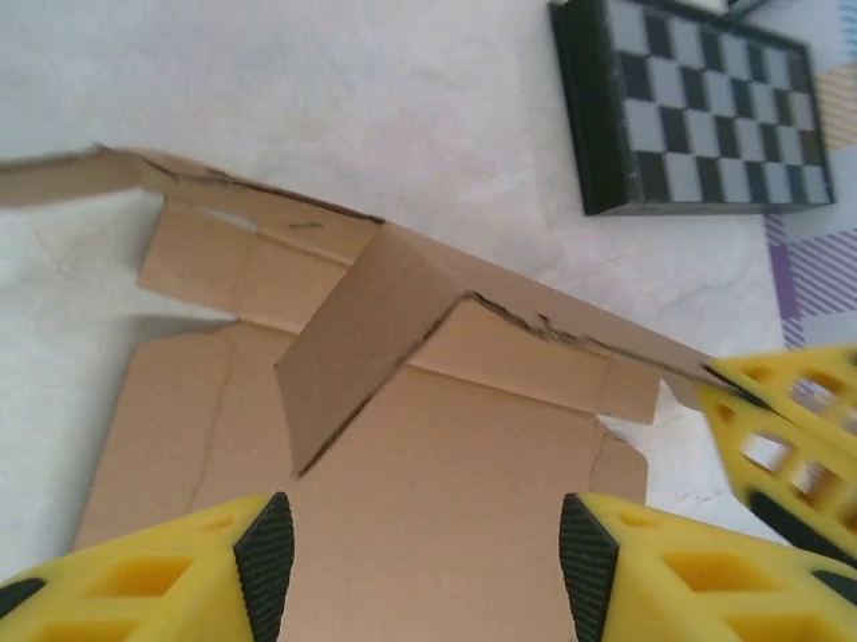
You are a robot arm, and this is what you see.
the cardboard at (459, 380) left/right of gripper = right
fingertips to the cardboard at (459, 380) along approach axis = 0.220 meters
